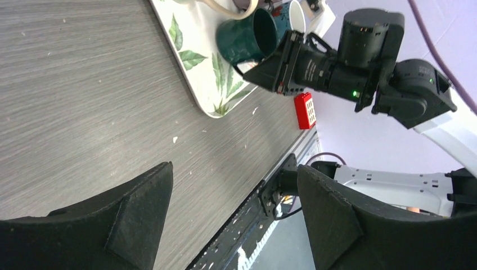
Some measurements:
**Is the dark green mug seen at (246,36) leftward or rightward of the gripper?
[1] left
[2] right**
2

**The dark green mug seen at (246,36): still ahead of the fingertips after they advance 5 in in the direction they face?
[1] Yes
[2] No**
1

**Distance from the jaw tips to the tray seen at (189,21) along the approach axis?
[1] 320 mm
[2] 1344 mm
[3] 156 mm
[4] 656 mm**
1

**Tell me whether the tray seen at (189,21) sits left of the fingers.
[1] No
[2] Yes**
2

